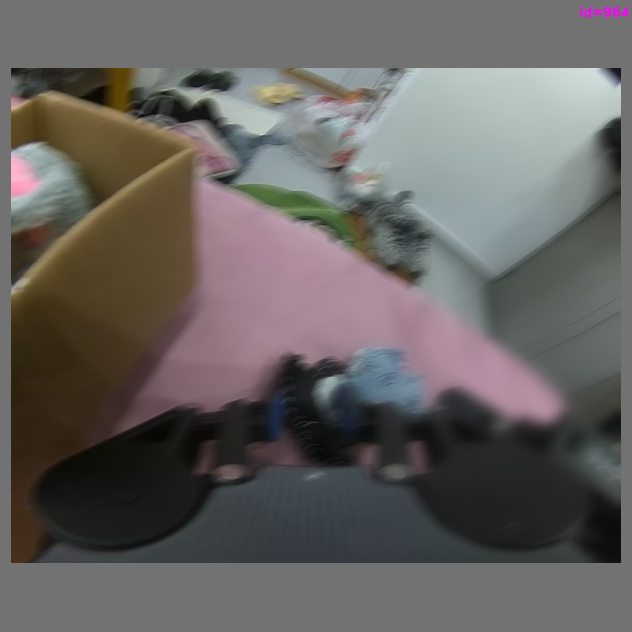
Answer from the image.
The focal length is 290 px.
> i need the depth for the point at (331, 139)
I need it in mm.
903 mm
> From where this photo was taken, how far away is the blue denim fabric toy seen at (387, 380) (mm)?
164 mm
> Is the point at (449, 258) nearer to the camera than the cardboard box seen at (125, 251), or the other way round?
the cardboard box seen at (125, 251)
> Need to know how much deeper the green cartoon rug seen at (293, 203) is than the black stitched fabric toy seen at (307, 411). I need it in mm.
772 mm
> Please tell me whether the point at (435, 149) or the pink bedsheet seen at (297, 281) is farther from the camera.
the point at (435, 149)
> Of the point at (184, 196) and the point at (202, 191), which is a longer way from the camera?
the point at (202, 191)
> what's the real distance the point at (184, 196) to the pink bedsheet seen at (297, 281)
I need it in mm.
116 mm
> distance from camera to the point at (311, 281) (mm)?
196 mm
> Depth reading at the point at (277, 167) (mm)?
965 mm
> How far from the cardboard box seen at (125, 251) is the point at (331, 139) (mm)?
1076 mm
